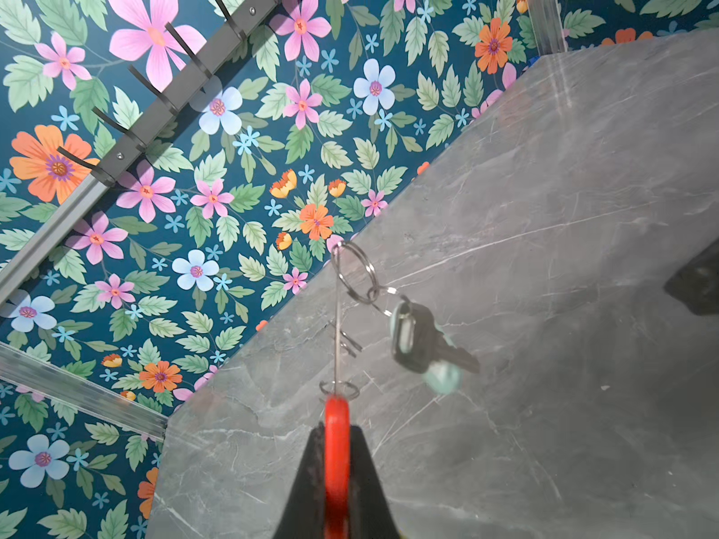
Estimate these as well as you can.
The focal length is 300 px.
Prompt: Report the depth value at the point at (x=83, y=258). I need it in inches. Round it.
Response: About 21 inches

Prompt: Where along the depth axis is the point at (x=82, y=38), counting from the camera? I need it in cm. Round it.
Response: About 41 centimetres

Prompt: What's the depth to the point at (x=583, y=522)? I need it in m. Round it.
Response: About 0.23 metres

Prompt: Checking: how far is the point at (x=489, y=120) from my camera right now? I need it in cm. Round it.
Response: About 62 centimetres

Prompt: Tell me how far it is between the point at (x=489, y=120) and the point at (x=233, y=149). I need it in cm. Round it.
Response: About 50 centimetres

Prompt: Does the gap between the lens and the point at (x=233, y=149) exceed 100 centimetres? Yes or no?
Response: No

